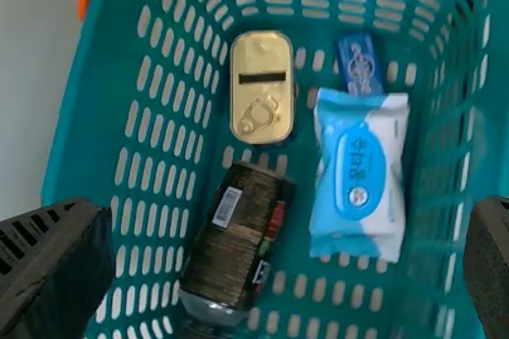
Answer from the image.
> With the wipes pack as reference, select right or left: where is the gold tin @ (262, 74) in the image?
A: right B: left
B
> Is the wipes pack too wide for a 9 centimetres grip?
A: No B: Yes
A
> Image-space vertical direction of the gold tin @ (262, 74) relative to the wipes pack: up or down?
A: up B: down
A
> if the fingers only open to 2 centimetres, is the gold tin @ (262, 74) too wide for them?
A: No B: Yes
B
